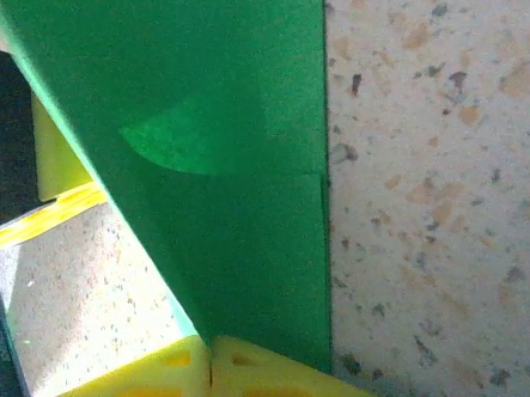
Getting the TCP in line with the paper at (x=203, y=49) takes 0.2 centimetres to the left and 5.5 centimetres up.
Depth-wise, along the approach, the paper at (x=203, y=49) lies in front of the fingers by 3.2 centimetres.
